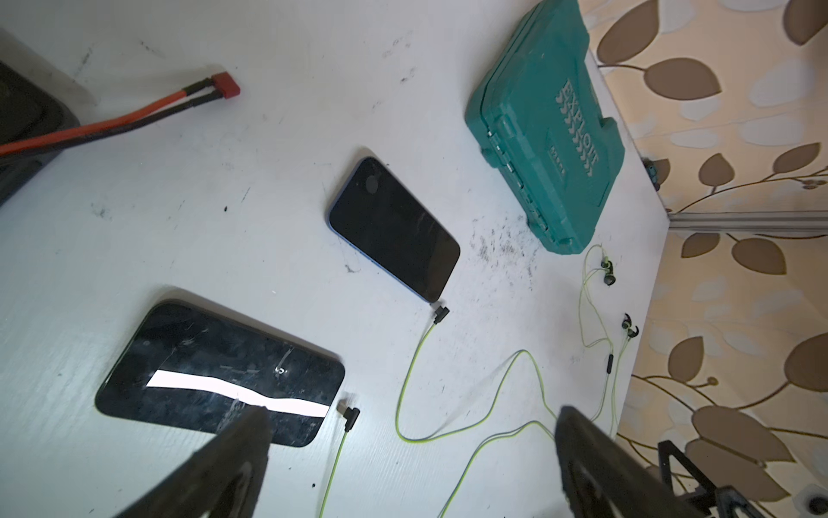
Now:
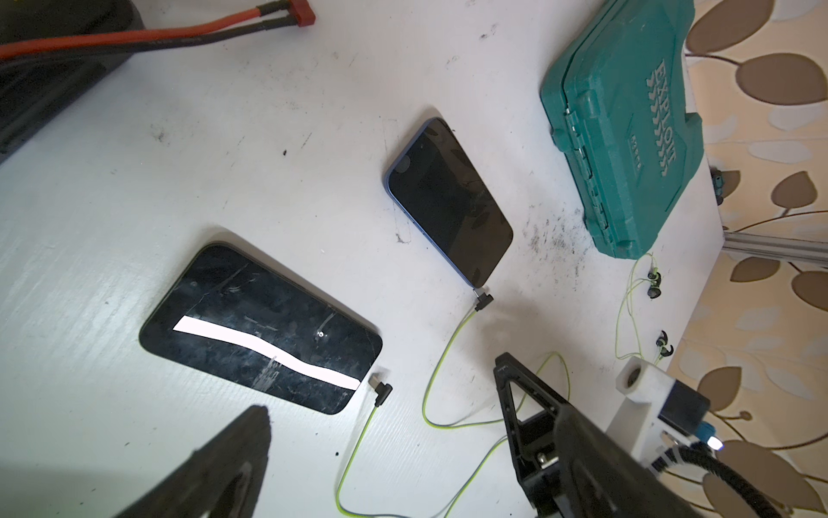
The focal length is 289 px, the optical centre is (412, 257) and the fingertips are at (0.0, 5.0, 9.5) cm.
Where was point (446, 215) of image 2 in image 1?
[391, 241]
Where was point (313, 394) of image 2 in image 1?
[280, 430]
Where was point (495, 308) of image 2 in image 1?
[455, 318]
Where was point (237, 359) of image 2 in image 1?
[198, 408]
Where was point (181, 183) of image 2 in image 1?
[126, 252]
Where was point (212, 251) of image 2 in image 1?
[162, 309]
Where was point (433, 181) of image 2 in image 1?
[374, 213]
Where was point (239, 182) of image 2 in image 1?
[183, 242]
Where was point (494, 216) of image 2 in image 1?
[439, 234]
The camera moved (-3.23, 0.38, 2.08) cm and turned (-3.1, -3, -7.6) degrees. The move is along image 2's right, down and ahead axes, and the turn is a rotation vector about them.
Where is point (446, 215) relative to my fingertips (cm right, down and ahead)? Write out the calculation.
Match in image 1: (391, 241)
Lens distortion: small
Without the rotation = (391, 241) rotated by (3.1, 3, 7.6) degrees = (409, 224)
Shift in x = 409 - 446 = -37 px
Pixels from centre = 409 - 412 = -3 px
Depth = (focal length * move right - pixels from centre * move ahead) / shift = (289 * (-3.23) - (-3) * 2.08) / (-37) = (-933.47 - (-6.24)) / (-37) = -927.23 / (-37) = 25.1 cm
Right of the camera: about 2.9 cm
Down from the camera: about -3.4 cm
Offset = (right, down, depth) - fingertips = (2.9, -3.4, 25.1) - (0.0, 5.0, 9.5) = (2.9, -8.4, 15.6) cm
Between the fingers? no
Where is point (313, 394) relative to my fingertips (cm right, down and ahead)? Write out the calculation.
Match in image 1: (280, 430)
Lens distortion: small
Without the rotation = (280, 430) rotated by (3.1, 3, 7.6) degrees = (282, 389)
Shift in x = 282 - 313 = -31 px
Pixels from centre = 282 - 412 = -130 px
Depth = (focal length * move right - pixels from centre * move ahead) / shift = (289 * (-3.23) - (-130) * 2.08) / (-31) = (-933.47 - (-270.4)) / (-31) = -663.07 / (-31) = 21.4 cm
Right of the camera: about -7.3 cm
Down from the camera: about 9.5 cm
Offset = (right, down, depth) - fingertips = (-7.3, 9.5, 21.4) - (0.0, 5.0, 9.5) = (-7.3, 4.5, 11.9) cm
Between the fingers? no
